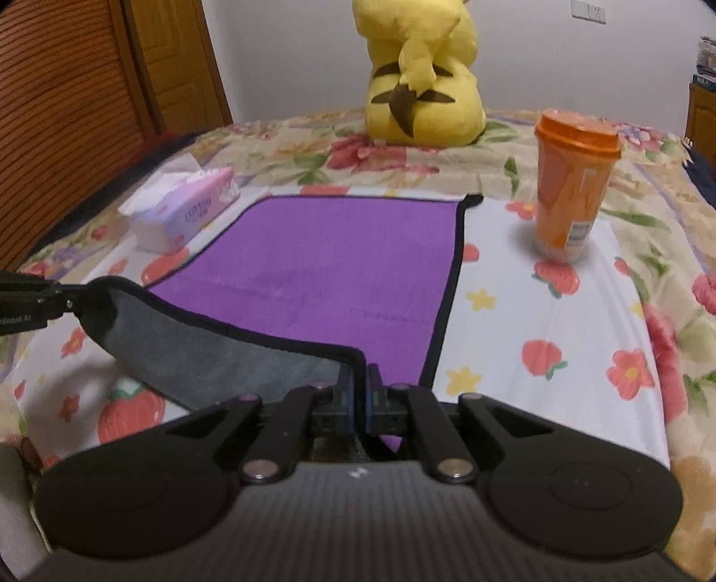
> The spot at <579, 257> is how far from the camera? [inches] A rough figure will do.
Depth: 11 in.
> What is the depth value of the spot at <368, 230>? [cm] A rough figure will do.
35 cm from the camera.
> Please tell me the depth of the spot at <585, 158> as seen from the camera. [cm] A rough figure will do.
About 20 cm.
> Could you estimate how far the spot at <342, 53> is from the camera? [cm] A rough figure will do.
Depth: 133 cm.
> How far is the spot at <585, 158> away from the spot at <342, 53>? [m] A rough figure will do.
About 1.59 m.
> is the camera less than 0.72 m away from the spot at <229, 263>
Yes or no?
yes
